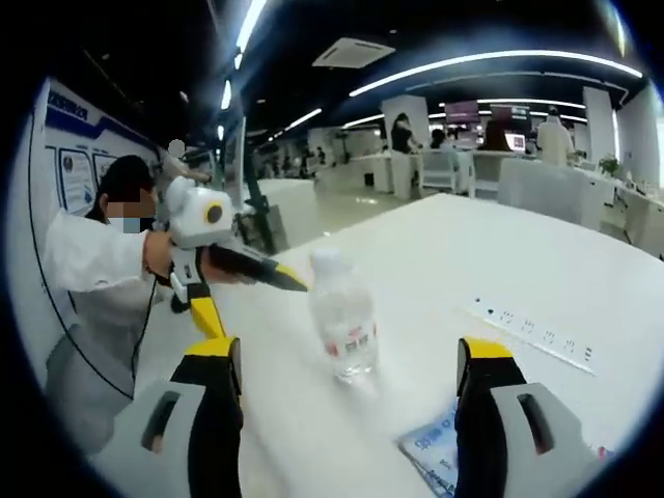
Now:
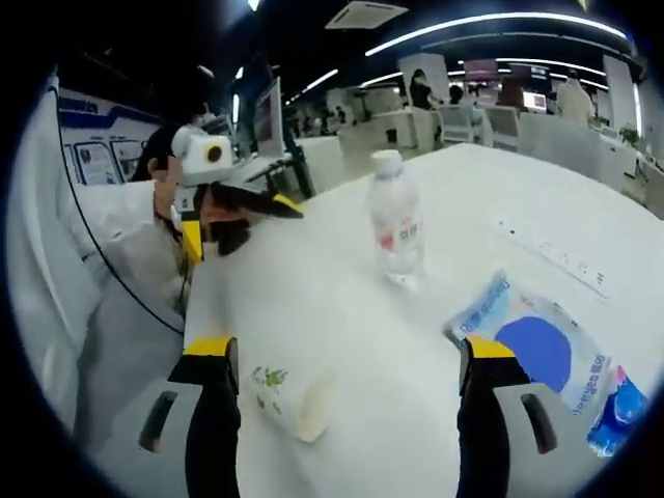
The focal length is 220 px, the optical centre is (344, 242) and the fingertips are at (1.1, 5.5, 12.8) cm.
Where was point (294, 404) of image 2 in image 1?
out of view
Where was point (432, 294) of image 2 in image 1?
[387, 397]
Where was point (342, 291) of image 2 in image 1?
[290, 390]
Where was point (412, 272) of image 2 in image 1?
[365, 371]
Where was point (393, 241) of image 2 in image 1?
[339, 352]
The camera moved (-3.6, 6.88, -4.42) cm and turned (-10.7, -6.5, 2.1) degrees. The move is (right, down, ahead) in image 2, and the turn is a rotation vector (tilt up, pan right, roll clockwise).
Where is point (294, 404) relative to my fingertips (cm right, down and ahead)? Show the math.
In image 1: out of view, so can't triangulate
Depth by eye ≈ 13.4 cm
Right of the camera ≈ -3.8 cm
Down from the camera ≈ 12.6 cm
From the fingertips = (right, down, depth) - fingertips = (-3.8, 12.6, 13.4) - (1.1, 5.5, 12.8) = (-4.9, 7.1, 0.6) cm
Between the fingers? no
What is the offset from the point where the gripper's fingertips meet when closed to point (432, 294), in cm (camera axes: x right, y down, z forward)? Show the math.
In image 1: (387, 397)
Lens distortion: too large to triangulate
Depth by eye ≈ 26.7 cm
Right of the camera ≈ 11.6 cm
Down from the camera ≈ 6.8 cm
From the fingertips = (right, down, depth) - fingertips = (11.6, 6.8, 26.7) - (1.1, 5.5, 12.8) = (10.5, 1.3, 13.9) cm
Between the fingers? no
